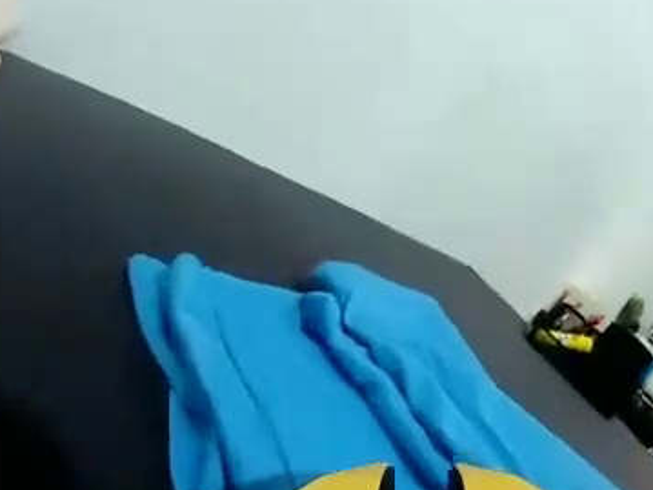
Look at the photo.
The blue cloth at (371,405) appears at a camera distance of 19.2 cm.
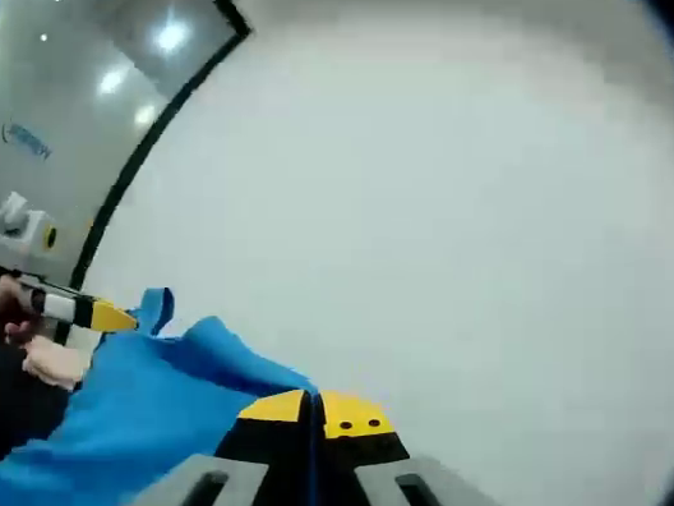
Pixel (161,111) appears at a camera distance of 79.6 cm.
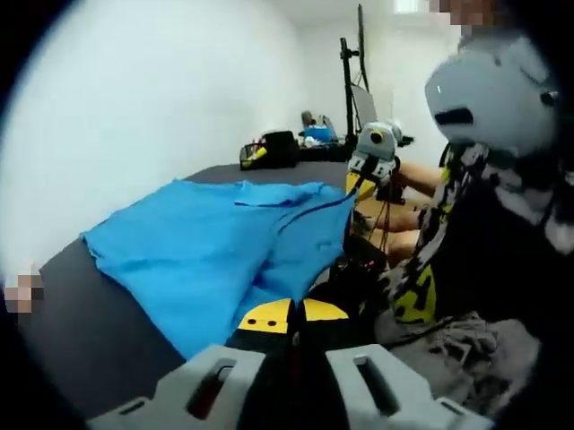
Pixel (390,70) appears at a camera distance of 161.0 cm.
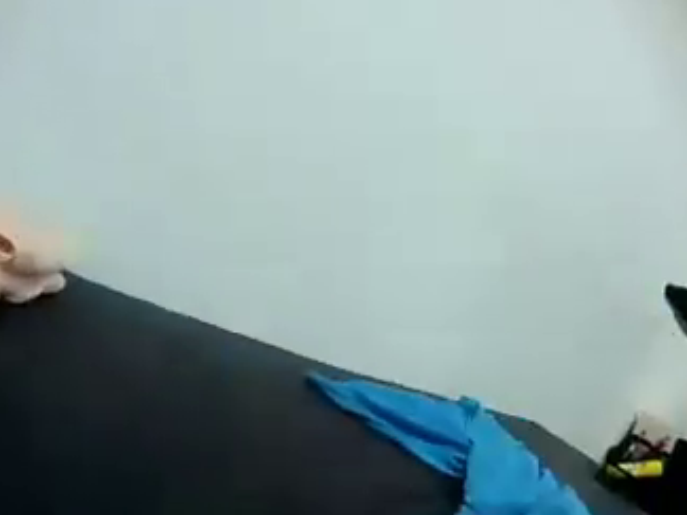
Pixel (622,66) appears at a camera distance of 87.0 cm.
